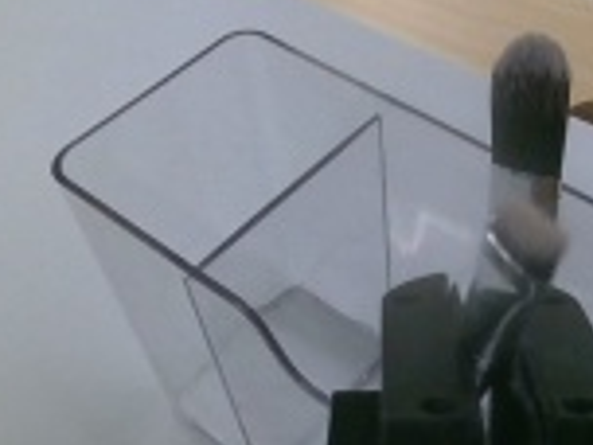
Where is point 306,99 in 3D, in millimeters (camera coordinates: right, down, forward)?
(3, -29, 208)

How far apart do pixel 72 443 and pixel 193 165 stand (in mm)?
99

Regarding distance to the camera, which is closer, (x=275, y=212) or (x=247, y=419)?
(x=275, y=212)

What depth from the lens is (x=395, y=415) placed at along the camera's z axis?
0.08 m

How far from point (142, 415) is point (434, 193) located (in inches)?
4.73

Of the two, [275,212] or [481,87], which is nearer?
[275,212]

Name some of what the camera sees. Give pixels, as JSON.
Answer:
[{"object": "organiser", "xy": [216, 228]}]

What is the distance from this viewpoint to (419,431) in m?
0.08

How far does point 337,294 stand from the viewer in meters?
0.23

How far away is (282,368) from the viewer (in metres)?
0.16

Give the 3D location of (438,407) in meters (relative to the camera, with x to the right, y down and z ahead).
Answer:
(0.014, 0.018, 0.081)

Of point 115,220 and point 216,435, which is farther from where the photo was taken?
point 216,435

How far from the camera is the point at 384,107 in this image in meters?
0.19

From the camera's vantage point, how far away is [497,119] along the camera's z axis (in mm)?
163

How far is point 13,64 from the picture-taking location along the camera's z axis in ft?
1.26

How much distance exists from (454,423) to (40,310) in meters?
0.24

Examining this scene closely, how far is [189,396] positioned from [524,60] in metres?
0.13

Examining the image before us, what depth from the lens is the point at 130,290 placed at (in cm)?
20.3
